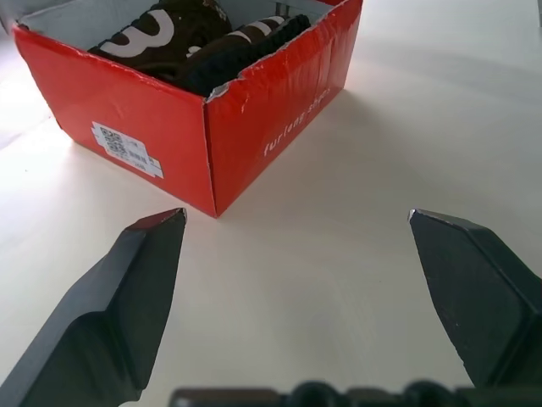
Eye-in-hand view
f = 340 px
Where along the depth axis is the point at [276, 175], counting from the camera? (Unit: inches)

~7.6 inches

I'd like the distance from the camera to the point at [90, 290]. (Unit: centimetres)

~6.2 centimetres

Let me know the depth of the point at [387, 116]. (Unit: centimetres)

~23.9 centimetres

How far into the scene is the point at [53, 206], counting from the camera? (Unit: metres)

~0.167 metres

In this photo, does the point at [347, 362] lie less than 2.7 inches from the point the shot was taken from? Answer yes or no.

no

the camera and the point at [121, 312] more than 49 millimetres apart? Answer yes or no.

yes

